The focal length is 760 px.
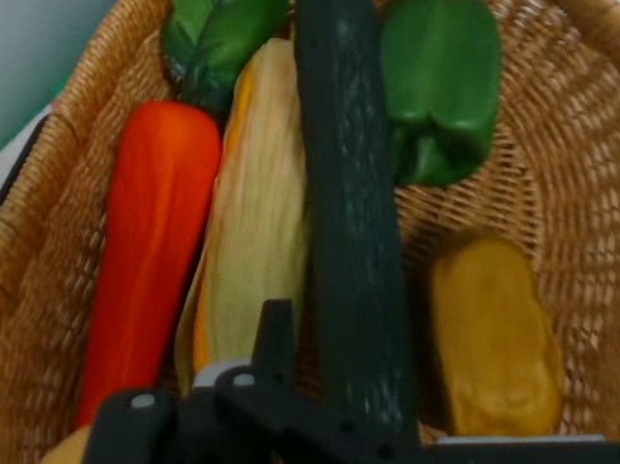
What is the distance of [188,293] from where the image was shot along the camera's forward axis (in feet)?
1.071

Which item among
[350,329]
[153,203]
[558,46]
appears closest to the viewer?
[350,329]

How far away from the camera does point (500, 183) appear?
388 millimetres

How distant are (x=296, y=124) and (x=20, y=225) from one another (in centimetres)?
11.6

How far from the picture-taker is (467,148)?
1.115 ft

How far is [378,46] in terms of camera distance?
1.019 ft

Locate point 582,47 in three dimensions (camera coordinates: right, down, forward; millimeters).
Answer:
(131, -89, 366)

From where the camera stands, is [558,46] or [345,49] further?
[558,46]

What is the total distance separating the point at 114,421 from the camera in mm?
123

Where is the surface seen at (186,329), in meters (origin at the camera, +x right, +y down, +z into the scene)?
(-0.053, 0.042, 0.328)

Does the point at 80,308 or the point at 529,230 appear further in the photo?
the point at 529,230

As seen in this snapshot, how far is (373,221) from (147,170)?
0.100m

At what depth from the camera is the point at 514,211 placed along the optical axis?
38.3cm

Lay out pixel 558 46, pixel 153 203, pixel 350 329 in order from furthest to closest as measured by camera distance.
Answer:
pixel 558 46, pixel 153 203, pixel 350 329

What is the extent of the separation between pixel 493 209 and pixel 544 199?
0.090 feet

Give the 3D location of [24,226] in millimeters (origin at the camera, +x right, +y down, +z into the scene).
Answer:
(-108, -2, 296)

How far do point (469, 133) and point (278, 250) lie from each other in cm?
9.7

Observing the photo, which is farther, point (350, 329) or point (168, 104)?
point (168, 104)

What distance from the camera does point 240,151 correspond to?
331mm

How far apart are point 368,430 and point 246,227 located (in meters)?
0.209

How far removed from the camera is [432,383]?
32.0 cm

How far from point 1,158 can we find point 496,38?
0.792 feet

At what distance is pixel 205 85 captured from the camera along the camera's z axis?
0.354m
